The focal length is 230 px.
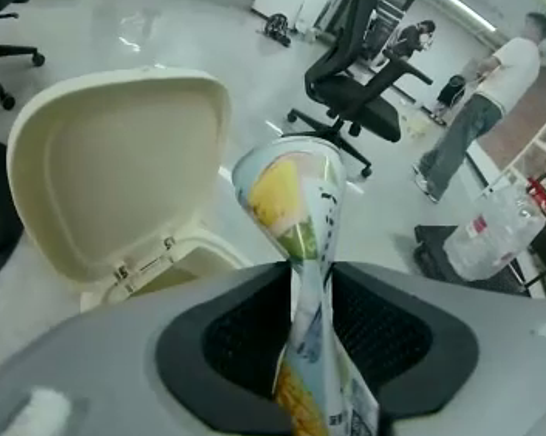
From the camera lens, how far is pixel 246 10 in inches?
142.47

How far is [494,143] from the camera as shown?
124.03 inches

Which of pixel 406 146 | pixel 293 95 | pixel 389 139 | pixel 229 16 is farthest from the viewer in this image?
pixel 229 16

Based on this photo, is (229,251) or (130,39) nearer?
(229,251)

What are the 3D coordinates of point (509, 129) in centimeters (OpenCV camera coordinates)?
(437.2, -135.3, 282.7)

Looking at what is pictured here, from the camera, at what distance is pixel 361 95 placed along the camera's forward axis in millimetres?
834

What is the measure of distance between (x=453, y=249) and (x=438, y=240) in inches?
4.48

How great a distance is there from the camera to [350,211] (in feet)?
3.850

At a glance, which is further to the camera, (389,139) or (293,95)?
(293,95)

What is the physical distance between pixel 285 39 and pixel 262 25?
0.841 m

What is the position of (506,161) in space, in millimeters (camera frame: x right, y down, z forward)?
(3848, -677, 2704)

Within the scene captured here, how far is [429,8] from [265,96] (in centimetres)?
581.4

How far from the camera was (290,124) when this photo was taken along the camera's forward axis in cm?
144.4

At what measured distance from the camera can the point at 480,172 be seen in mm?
3225

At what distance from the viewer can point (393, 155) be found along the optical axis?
1962mm

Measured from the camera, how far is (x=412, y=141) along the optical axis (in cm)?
262.1

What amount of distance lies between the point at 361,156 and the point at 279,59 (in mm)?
1838
